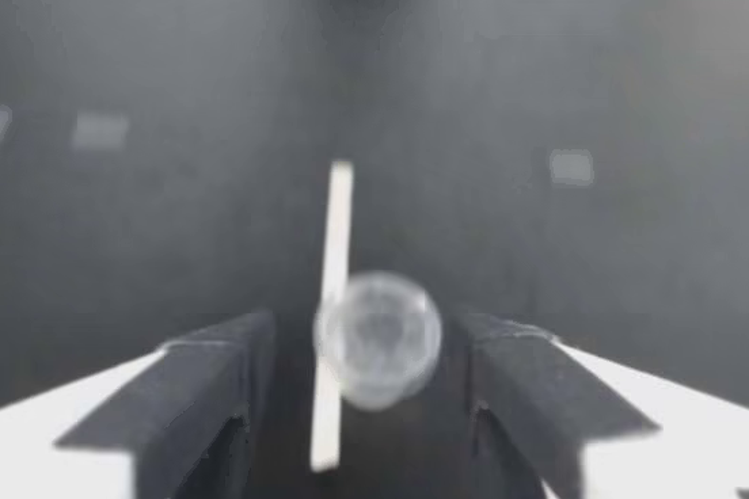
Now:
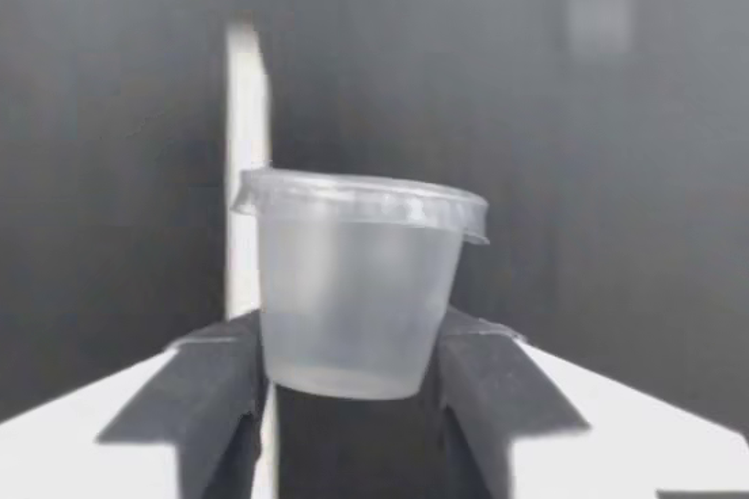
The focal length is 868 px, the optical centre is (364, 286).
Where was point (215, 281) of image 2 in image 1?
[313, 290]
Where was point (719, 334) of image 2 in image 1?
[639, 350]
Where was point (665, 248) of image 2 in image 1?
[606, 296]
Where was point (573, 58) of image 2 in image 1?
[552, 176]
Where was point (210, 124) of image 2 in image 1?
[316, 195]
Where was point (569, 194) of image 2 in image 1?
[545, 257]
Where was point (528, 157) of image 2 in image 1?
[520, 233]
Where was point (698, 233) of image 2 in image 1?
[628, 288]
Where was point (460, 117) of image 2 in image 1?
[478, 205]
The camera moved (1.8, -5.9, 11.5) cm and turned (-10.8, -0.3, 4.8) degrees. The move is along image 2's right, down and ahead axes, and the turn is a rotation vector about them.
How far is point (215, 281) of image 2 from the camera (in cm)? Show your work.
Match in image 1: (313, 290)
Lens distortion: small
Without the rotation = (313, 290) rotated by (10.8, 0.3, -4.8) degrees = (310, 129)
Shift in y = 129 - 281 = -152 px
Pixels from centre = 129 - 286 = -157 px
Depth = (focal length · move down - pixels from centre · move ahead) / shift = (868 · (-5.9) - (-157) · 11.5) / (-152) = (-5121.2 - (-1805.5)) / (-152) = -3315.7 / (-152) = 21.8 cm
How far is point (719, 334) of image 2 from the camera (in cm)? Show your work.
Match in image 1: (639, 350)
Lens distortion: small
Without the rotation = (639, 350) rotated by (10.8, 0.3, -4.8) degrees = (643, 162)
Shift in y = 162 - 334 = -172 px
Pixels from centre = 162 - 286 = -124 px
Depth = (focal length · move down - pixels from centre · move ahead) / shift = (868 · (-5.9) - (-124) · 11.5) / (-172) = (-5121.2 - (-1426)) / (-172) = -3695.2 / (-172) = 21.5 cm
